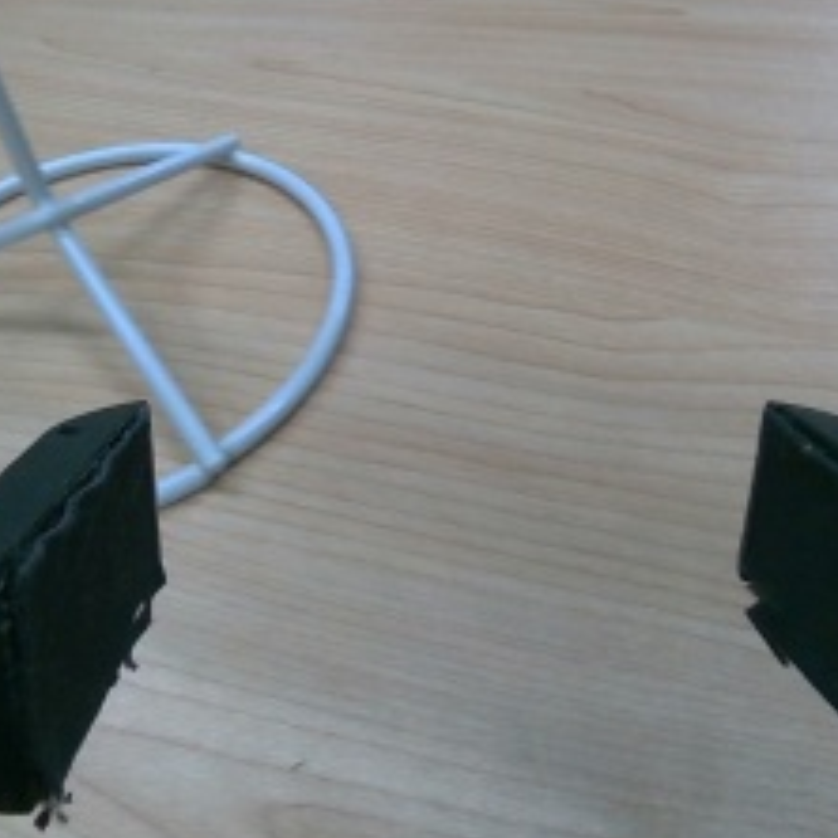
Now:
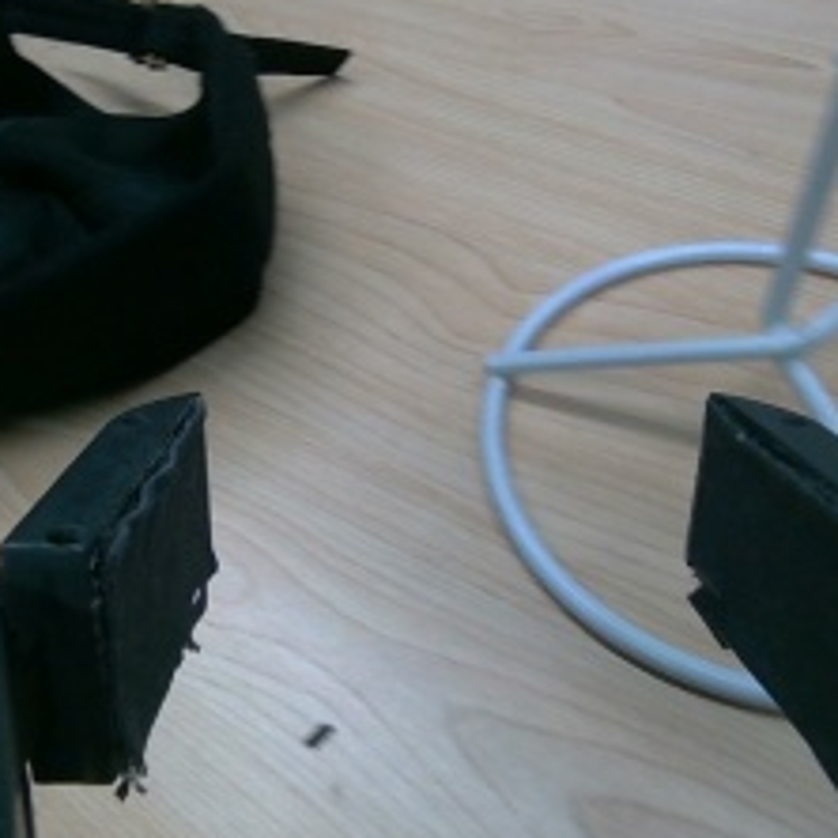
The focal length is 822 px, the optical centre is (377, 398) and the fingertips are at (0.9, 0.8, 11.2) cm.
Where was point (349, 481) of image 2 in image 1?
out of view
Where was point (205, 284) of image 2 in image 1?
out of view
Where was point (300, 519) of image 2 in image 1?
out of view
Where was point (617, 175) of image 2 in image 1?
[26, 108]
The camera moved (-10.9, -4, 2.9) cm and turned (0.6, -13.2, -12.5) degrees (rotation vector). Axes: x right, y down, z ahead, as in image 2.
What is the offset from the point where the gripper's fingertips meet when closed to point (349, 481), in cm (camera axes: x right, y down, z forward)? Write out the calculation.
In image 1: out of view, so can't triangulate
Depth by eye ≈ 20.2 cm
Right of the camera = (x - centre x) * depth / focal length = (349 - 377) * 20.2 / 822 = -0.7 cm
Down from the camera = (y - centre y) * depth / focal length = (481 - 398) * 20.2 / 822 = 2.0 cm
Offset = (right, down, depth) - fingertips = (-0.7, 2.0, 20.2) - (0.9, 0.8, 11.2) = (-1.6, 1.2, 9.0) cm
Would the fingertips close on that exact spot? no
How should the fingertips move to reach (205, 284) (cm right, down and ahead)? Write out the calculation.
In image 1: out of view, so can't triangulate
Depth by eye ≈ 21.8 cm
Right of the camera = (x - centre x) * depth / focal length = (205 - 377) * 21.8 / 822 = -4.6 cm
Down from the camera = (y - centre y) * depth / focal length = (284 - 398) * 21.8 / 822 = -3.0 cm
Offset = (right, down, depth) - fingertips = (-4.6, -3.0, 21.8) - (0.9, 0.8, 11.2) = (-5.5, -3.8, 10.6) cm
Would the fingertips close on that exact spot? no
